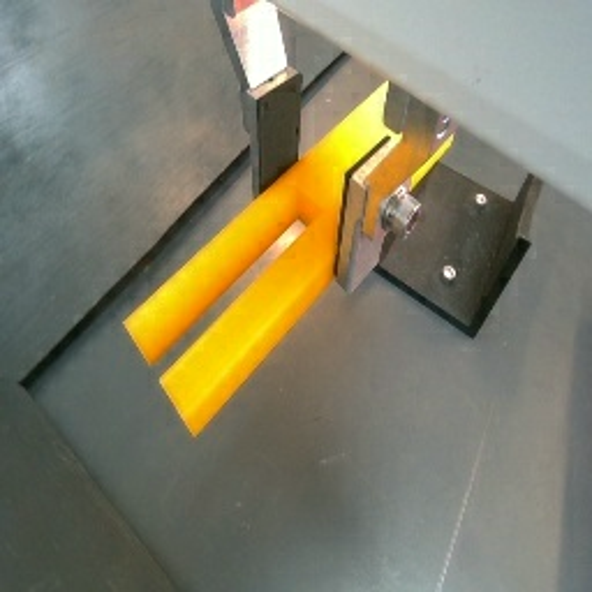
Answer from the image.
Input: Work out how far pixel (523, 389) is from the camera's viewpoint. A rough figure will do.
Output: Roughly 24 centimeters.
Input: Which is nearer to us in this shot, pixel (239, 468) or pixel (315, 308)?
Output: Pixel (239, 468).
Input: Check: pixel (204, 274) nearer than 30 centimeters to camera?
Output: Yep.
Input: What's the spatial distance between pixel (107, 391) and pixel (523, 389)? A rough figure will do.
Output: Roughly 28 centimeters.
